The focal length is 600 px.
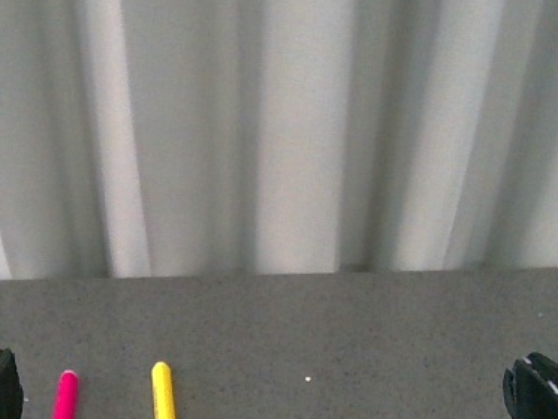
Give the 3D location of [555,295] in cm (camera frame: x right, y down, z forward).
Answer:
(28.7, 9.1, 65.5)

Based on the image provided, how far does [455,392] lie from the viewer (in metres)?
0.51

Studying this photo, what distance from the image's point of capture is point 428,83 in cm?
59.8

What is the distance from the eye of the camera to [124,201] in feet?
1.96

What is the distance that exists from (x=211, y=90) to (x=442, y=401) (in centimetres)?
35.2

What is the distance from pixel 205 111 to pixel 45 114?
159 millimetres

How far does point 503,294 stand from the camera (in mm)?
652

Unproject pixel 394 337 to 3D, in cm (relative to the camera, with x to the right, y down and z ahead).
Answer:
(10.7, 12.2, 57.5)

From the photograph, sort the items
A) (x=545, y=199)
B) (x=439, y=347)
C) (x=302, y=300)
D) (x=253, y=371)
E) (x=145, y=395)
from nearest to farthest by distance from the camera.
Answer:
1. (x=145, y=395)
2. (x=253, y=371)
3. (x=439, y=347)
4. (x=302, y=300)
5. (x=545, y=199)

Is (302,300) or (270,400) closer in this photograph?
(270,400)

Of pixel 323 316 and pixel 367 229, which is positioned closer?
pixel 323 316

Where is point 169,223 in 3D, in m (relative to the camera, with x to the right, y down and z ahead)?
(-0.117, 0.015, 0.628)

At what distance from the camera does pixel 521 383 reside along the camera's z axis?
10.0 centimetres

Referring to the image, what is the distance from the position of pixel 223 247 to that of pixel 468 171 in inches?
10.91

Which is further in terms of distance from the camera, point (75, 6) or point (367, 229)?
point (367, 229)

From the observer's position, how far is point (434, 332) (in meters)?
0.58

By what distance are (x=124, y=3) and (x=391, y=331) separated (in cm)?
38.4

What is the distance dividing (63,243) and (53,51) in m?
0.21

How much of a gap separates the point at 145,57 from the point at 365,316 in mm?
326

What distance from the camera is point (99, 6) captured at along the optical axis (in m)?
0.50

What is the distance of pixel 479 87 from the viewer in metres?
0.59

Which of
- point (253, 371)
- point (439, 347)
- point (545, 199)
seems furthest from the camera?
point (545, 199)

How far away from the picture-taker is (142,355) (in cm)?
52.8
